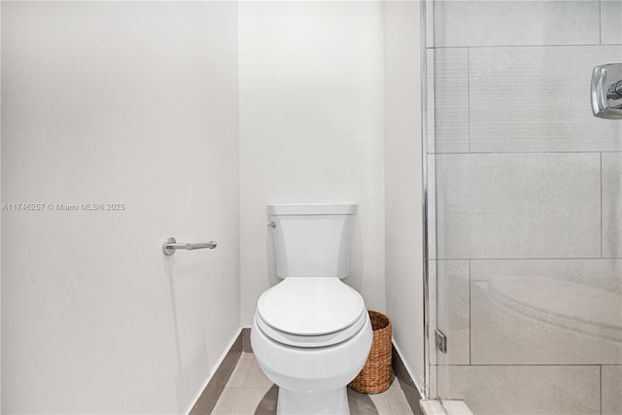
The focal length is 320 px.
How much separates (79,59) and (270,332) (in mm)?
772

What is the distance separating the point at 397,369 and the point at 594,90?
119 cm

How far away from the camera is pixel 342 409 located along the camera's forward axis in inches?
41.4

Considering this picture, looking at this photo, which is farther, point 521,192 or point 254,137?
point 254,137

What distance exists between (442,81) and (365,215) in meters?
0.75

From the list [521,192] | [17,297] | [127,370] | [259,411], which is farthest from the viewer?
[259,411]

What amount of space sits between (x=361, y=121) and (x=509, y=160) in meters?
0.85

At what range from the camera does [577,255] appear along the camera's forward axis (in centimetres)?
79

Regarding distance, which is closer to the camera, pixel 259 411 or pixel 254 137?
pixel 259 411

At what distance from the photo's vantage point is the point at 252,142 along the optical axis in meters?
1.64

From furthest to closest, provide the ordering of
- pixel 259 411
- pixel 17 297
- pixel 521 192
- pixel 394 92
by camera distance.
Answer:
1. pixel 394 92
2. pixel 259 411
3. pixel 521 192
4. pixel 17 297

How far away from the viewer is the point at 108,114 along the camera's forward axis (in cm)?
66

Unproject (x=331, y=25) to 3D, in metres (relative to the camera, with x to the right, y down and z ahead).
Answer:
(0.11, -0.92, 1.64)

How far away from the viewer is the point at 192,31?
1.09 meters

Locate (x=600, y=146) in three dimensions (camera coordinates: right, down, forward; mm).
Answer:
(671, -142, 750)

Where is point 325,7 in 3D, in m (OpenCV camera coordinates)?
(0.07, -1.02, 1.64)

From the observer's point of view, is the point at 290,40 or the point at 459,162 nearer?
the point at 459,162

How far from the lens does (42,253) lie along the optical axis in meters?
0.54

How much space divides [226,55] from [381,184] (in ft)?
3.08

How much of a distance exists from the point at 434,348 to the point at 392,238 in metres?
0.54

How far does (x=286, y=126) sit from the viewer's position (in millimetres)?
1633

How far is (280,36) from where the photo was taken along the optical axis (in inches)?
64.7

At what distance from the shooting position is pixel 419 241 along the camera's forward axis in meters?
1.12
